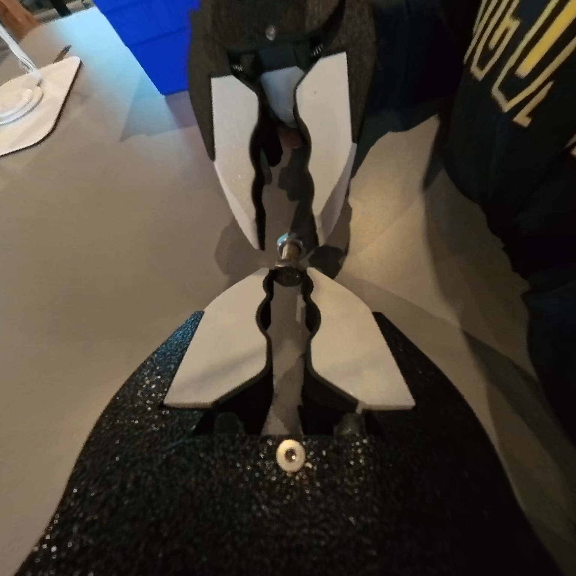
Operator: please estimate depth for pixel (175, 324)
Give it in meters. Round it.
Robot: Pixel (175, 324) sits about 0.17 meters away.
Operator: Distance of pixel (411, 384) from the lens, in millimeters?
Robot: It's roughly 68 millimeters from the lens.
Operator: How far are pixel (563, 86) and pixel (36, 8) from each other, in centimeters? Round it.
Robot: It's about 550 centimeters.
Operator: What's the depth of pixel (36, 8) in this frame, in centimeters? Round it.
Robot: Somewhere near 299 centimeters.
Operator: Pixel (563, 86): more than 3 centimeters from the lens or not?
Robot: yes
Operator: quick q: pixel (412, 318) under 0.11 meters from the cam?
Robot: no
